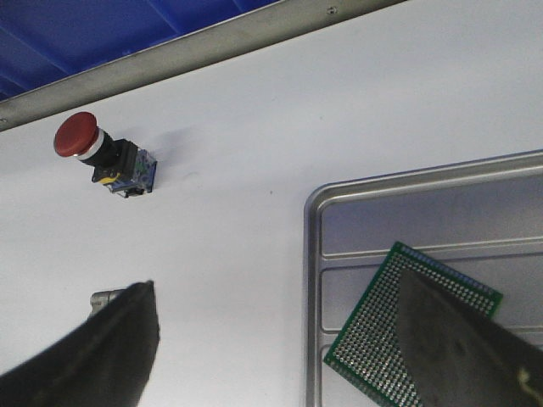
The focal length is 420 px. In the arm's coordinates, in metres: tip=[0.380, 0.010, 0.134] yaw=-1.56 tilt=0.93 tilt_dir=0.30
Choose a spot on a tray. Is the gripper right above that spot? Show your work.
Tray: pixel (472, 214)
Going straight down, the gripper lands at: (370, 368)
Error right in the image ≈ 0.068 m
Error up in the image ≈ 0.077 m
Image right, in the arm's axes = (cos(yaw), sin(yaw)) = (cos(-1.56), sin(-1.56)) = (0.011, -1.000)
Image up, in the arm's axes = (-sin(yaw), cos(yaw)) = (1.000, 0.011)
Move = error right × image right + error up × image up = 0.068 × (0.011, -1.000) + 0.077 × (1.000, 0.011) = (0.078, -0.067) m
Goal = tip + move = (0.380, 0.010) + (0.078, -0.067) = (0.458, -0.057) m
Distance to move = √(0.078² + (-0.067)²) = 0.103 m
Lined up (within 0.02 m)? 0.103 ≥ 0.02, so no
